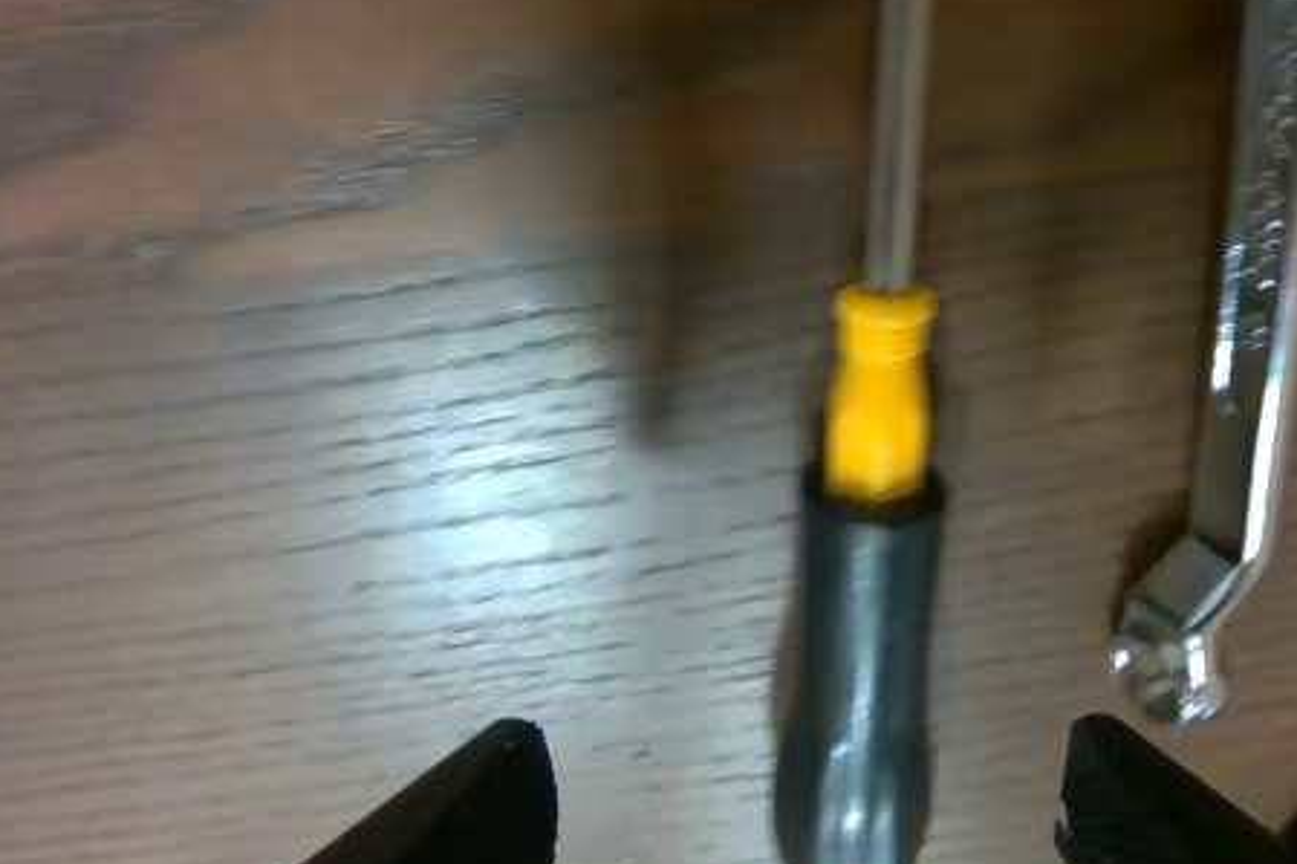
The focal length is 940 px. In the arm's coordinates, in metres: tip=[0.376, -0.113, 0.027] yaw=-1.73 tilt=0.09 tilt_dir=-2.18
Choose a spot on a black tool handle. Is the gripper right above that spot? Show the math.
Black tool handle: pixel (853, 741)
Where the gripper would land: (769, 574)
Offset right in the image ≈ 0.010 m
Offset up in the image ≈ -0.016 m
Image right, in the arm's axes = (cos(yaw), sin(yaw)) = (cos(-1.73), sin(-1.73)) = (-0.159, -0.987)
Image up, in the arm's axes = (-sin(yaw), cos(yaw)) = (0.987, -0.159)
Move = offset right * image right + offset up * image up = 0.010 * (-0.159, -0.987) + (-0.016) * (0.987, -0.159) = (-0.017, -0.007) m
Goal = tip + move = (0.376, -0.113) + (-0.017, -0.007) = (0.359, -0.120) m
Length of the move = sqrt((-0.017)^2 + (-0.007)^2) = 0.018 m
Lined up (within 0.02 m)? 0.018 < 0.02, so yes
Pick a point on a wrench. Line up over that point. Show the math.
Wrench: pixel (1284, 18)
Where the gripper would land: (769, 574)
Offset right in the image ≈ 0.051 m
Offset up in the image ≈ 0.070 m
Image right, in the arm's axes = (cos(yaw), sin(yaw)) = (cos(-1.73), sin(-1.73)) = (-0.159, -0.987)
Image up, in the arm's axes = (-sin(yaw), cos(yaw)) = (0.987, -0.159)
Move = offset right * image right + offset up * image up = 0.051 * (-0.159, -0.987) + 0.070 * (0.987, -0.159) = (0.061, -0.061) m
Goal = tip + move = (0.376, -0.113) + (0.061, -0.061) = (0.437, -0.174) m
Length of the move = sqrt(0.061^2 + (-0.061)^2) = 0.086 m
Already lined up (within 0.02 m)? 0.086 >= 0.02, so no
